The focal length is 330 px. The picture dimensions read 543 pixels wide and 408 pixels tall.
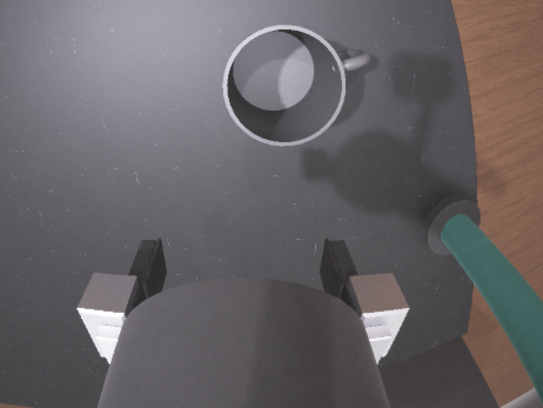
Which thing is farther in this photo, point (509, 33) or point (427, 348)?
point (509, 33)

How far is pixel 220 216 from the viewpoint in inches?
15.72

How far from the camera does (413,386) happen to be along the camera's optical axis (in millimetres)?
975

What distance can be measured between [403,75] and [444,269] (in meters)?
0.312

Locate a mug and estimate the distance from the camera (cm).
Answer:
(287, 84), 32.5 cm

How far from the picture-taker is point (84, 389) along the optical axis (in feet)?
1.995

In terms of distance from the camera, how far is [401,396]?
95.9 centimetres

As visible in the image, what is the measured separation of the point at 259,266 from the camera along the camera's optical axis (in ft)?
1.443

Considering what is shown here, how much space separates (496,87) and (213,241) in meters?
1.387

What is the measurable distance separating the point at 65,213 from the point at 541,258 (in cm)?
246.7

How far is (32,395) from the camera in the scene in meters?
0.652

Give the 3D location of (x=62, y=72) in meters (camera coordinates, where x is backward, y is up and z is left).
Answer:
(-0.299, 0.143, 0.231)

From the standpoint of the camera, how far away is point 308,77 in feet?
1.058

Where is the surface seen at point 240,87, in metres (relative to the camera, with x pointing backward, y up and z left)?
(-0.323, 0.118, 0.031)

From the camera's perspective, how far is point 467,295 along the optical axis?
1.692ft

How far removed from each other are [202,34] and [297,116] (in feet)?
0.419

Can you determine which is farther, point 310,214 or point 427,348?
point 427,348
